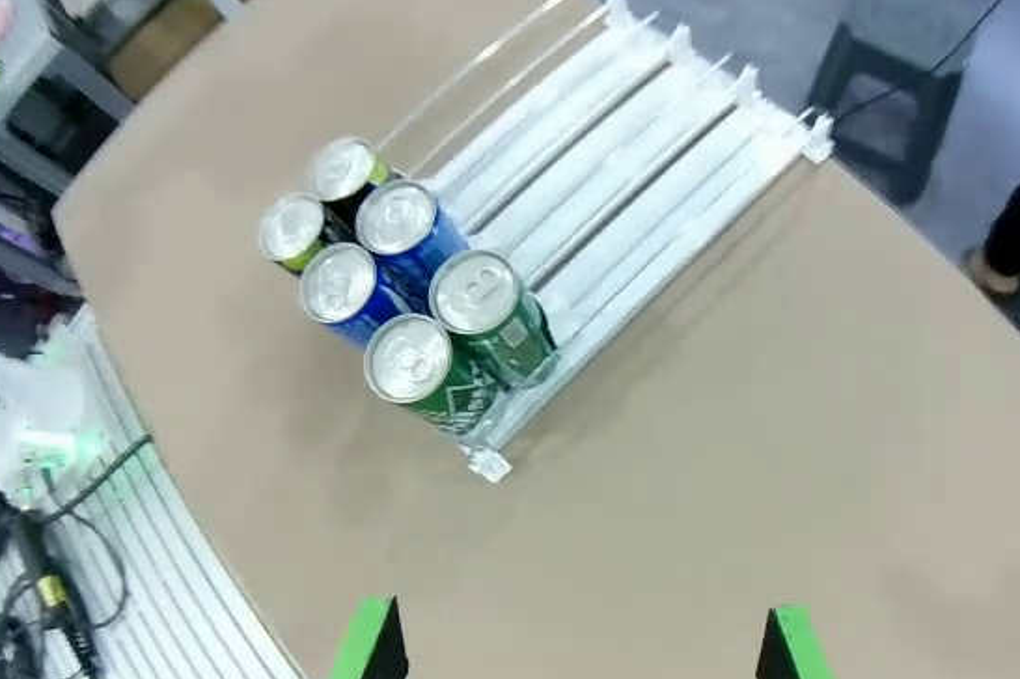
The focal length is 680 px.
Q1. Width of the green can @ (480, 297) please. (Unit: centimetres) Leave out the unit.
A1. 4.7

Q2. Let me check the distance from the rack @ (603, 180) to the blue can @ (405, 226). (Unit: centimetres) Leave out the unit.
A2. 19.8

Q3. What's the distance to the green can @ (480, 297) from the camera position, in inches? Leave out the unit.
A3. 14.6

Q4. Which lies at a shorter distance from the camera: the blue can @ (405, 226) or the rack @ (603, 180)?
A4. blue can

